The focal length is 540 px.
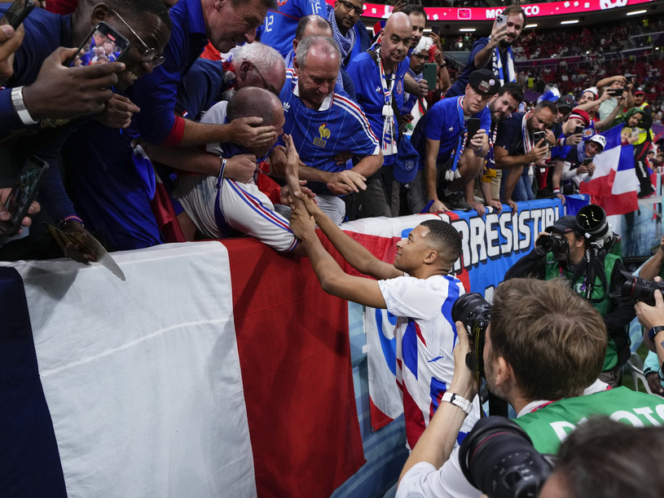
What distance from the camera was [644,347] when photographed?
5.92 metres

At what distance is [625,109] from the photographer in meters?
9.47

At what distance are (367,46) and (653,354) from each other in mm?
4145

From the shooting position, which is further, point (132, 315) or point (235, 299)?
point (235, 299)

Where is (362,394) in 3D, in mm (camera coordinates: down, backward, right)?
(905, -3365, 188)

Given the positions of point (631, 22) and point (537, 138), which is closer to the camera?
point (537, 138)

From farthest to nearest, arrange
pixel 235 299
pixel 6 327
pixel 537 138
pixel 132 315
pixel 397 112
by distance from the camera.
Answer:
pixel 537 138 → pixel 397 112 → pixel 235 299 → pixel 132 315 → pixel 6 327

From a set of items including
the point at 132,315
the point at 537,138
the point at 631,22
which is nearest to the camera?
the point at 132,315

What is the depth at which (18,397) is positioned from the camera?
1506mm

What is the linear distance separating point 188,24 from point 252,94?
43 centimetres

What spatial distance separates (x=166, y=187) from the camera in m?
2.80

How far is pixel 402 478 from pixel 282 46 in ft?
12.7

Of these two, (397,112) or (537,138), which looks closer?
(397,112)

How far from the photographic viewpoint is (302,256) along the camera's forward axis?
2.88 m

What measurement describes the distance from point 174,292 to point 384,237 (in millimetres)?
2155

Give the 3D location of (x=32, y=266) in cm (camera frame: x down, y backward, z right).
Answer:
(5, -156, -84)

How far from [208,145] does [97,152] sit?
20.2 inches

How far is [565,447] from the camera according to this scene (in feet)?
2.36

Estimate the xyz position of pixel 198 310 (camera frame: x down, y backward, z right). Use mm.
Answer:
(242, -2170, -529)

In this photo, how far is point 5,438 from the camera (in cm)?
147

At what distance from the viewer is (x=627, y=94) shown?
30.4ft

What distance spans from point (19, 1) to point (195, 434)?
1.51m

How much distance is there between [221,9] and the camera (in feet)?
7.37
